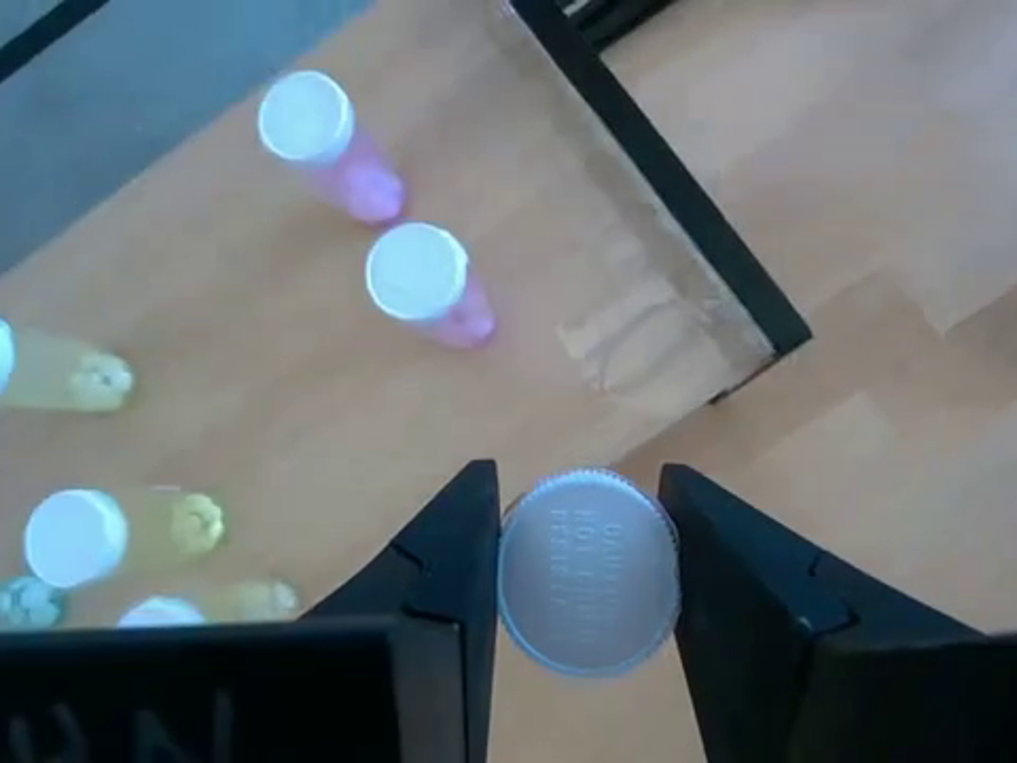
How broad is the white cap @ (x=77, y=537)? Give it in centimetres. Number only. 2.8
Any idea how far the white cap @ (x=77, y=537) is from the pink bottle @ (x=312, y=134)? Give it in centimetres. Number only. 13.0
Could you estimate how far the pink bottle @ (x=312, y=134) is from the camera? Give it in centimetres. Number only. 19.3
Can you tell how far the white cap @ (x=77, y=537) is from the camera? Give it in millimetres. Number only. 188
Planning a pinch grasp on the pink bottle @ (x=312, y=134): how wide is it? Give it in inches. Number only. 0.9
